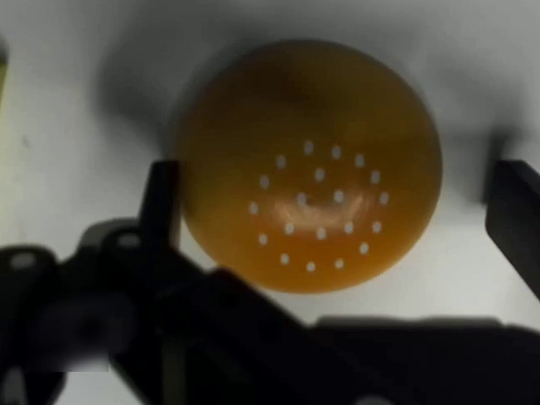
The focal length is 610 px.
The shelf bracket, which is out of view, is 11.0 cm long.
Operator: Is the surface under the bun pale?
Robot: Yes, it is
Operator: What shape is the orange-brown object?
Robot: Round, like a dome
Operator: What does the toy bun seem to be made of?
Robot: Shiny plastic
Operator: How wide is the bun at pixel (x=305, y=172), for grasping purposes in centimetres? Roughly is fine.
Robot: 6
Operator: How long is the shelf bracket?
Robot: The shelf bracket is 11.0 cm long.
